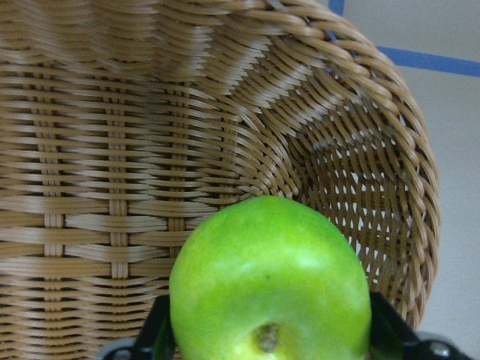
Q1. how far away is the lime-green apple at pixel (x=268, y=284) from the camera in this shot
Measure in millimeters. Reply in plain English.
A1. 117 millimetres.

